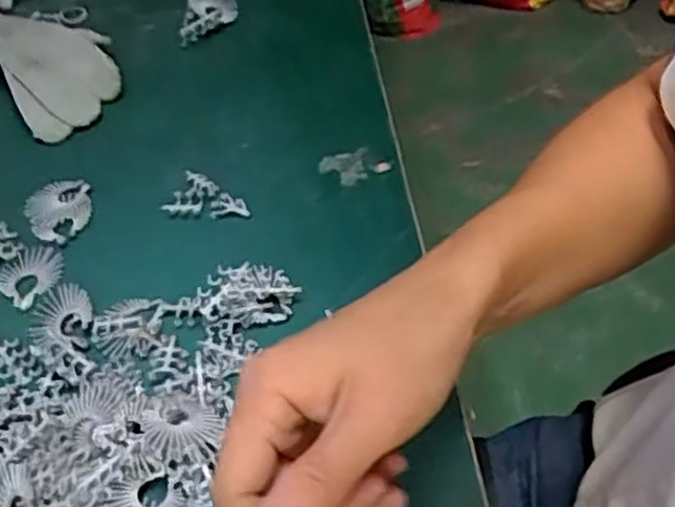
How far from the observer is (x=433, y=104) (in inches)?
64.16

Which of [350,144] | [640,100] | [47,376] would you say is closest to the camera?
[640,100]

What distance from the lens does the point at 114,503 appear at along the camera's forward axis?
361 mm

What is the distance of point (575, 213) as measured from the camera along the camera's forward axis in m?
0.318

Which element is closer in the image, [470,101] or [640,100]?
[640,100]

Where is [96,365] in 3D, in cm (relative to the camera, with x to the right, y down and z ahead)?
(-13.3, 6.1, 42.1)

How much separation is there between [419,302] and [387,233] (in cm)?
21.3

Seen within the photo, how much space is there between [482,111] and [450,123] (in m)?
0.127

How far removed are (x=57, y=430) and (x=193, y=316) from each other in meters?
0.095

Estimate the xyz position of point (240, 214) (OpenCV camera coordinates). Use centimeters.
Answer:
(-6.3, -2.5, 49.2)

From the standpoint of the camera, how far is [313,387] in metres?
0.246

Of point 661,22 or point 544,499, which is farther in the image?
point 661,22

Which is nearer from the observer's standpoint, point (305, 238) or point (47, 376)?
point (47, 376)

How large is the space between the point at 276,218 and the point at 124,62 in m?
0.200

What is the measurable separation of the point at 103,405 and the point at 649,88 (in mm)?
326

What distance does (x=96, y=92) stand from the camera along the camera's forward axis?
57.0 centimetres

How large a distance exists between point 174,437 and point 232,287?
98mm

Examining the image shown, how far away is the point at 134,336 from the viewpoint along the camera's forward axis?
0.433 m

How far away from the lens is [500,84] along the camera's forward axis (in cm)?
178.0

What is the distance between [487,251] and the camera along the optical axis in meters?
0.284

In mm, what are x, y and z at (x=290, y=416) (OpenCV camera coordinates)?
(-15, 52, 246)

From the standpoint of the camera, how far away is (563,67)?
184.3 cm

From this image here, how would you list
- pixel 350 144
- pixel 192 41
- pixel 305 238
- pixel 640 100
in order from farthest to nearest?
pixel 192 41 → pixel 350 144 → pixel 305 238 → pixel 640 100
